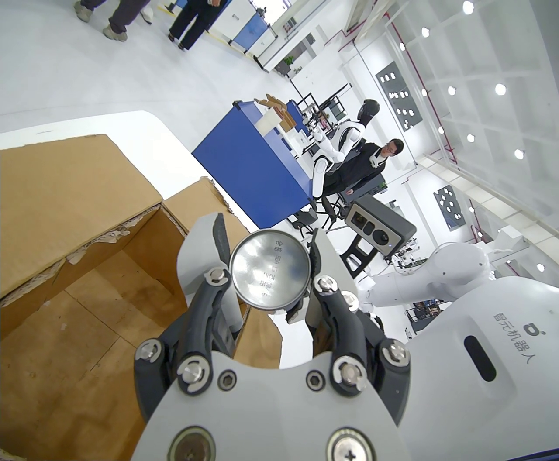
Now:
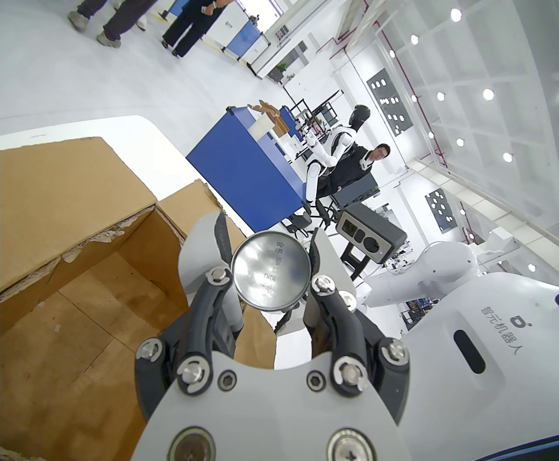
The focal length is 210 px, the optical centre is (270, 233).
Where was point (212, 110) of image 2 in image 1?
[218, 104]
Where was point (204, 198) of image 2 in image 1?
[210, 196]
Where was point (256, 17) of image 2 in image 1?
[263, 9]
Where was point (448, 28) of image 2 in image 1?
[460, 21]
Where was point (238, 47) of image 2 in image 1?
[244, 40]
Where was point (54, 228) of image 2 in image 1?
[58, 229]
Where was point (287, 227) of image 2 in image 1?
[293, 223]
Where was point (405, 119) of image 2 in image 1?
[414, 114]
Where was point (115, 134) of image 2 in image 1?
[120, 130]
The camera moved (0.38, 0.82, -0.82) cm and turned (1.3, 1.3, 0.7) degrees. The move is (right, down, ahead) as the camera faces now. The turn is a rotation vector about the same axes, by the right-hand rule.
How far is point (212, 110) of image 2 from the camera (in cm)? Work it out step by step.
Same point in image 1: (218, 104)
Lens distortion: small
With the camera's turn undone = (218, 104) rotated by (-1.3, -1.3, -0.7) degrees = (212, 110)
Shift in x = 212 - 212 = 0 px, too small to triangulate
Estimated depth ≈ 311.0 cm
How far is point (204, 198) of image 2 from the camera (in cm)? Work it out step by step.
Same point in image 1: (210, 196)
Lens distortion: small
With the camera's turn undone = (210, 196) rotated by (-1.3, -1.3, -0.7) degrees = (205, 201)
Shift in y = 201 - 198 = 3 px, too small to triangulate
Estimated depth ≈ 41.4 cm
